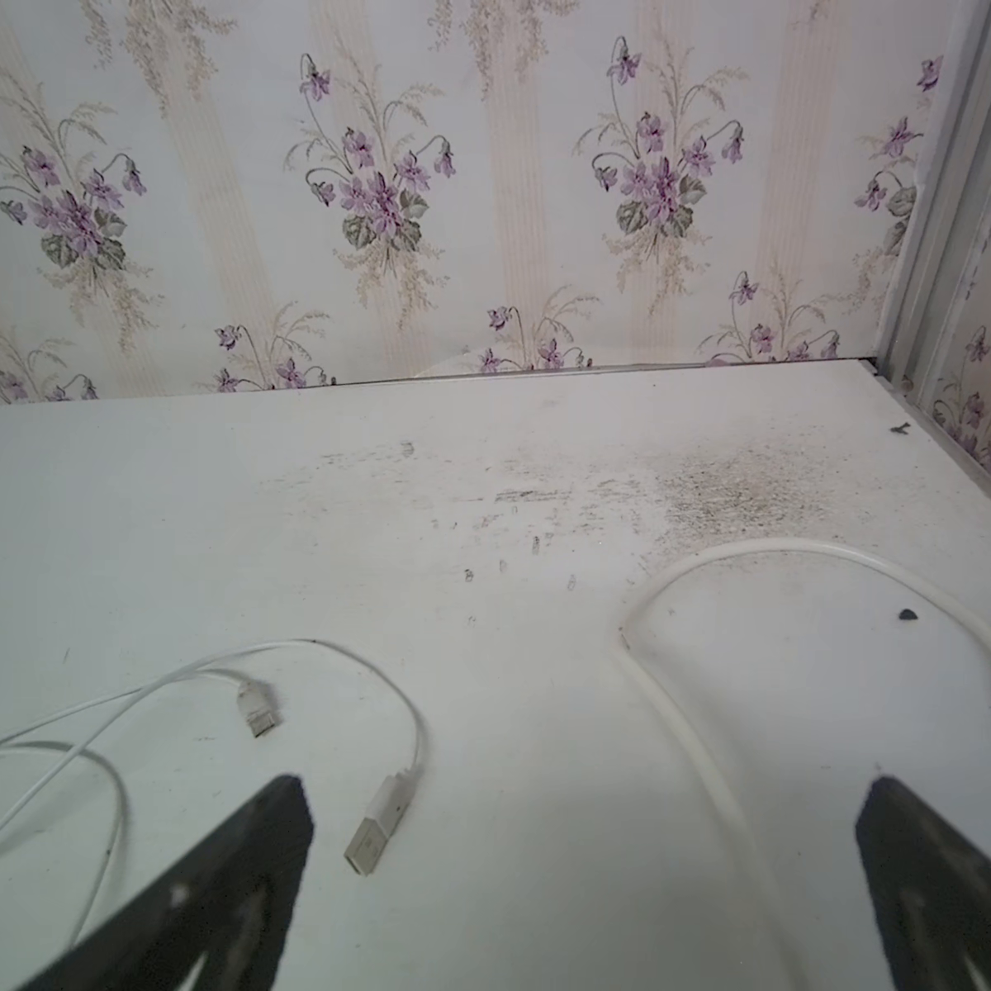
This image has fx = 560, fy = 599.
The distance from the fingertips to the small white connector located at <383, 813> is 13.3 cm.
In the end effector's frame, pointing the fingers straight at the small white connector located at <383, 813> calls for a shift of 6.6 cm left and 9.4 cm down.
